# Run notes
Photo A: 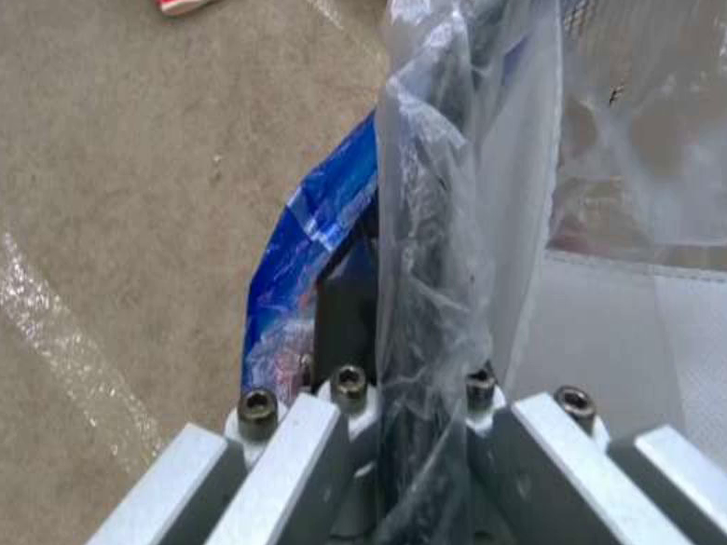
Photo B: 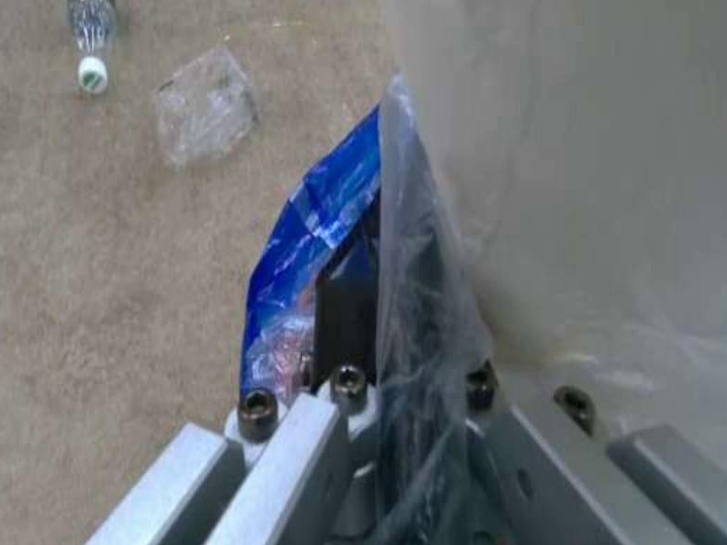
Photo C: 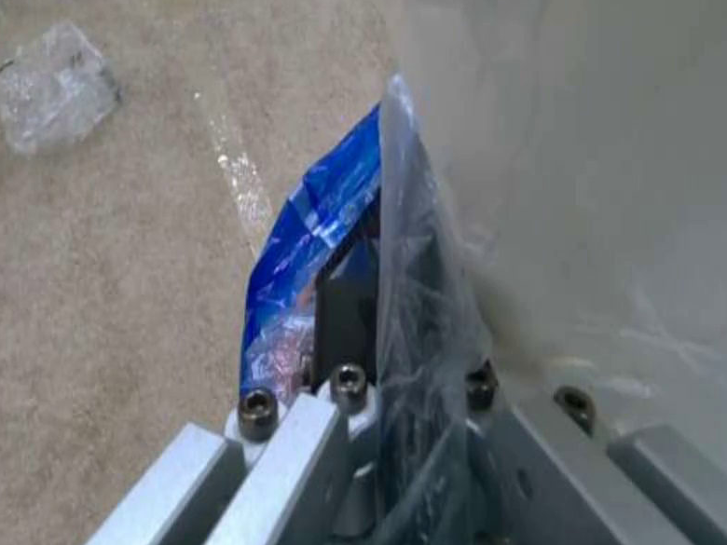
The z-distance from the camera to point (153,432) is 42.1 centimetres.
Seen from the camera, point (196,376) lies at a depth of 45.2 centimetres.
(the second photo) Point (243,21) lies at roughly 69.1 centimetres from the camera.
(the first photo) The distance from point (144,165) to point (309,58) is 27.6 centimetres.
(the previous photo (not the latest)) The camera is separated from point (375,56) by 71.1 centimetres.
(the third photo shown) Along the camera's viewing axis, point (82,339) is 43.7 centimetres out.
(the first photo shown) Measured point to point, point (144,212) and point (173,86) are 16.1 centimetres apart.
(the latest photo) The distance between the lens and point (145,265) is 48.5 centimetres.
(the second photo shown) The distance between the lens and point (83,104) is 56.8 centimetres.
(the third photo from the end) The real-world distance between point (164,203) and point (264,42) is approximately 26.0 centimetres.
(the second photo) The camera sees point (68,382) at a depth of 42.5 centimetres.
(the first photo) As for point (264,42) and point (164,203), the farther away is point (264,42).
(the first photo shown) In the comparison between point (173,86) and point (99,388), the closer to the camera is point (99,388).
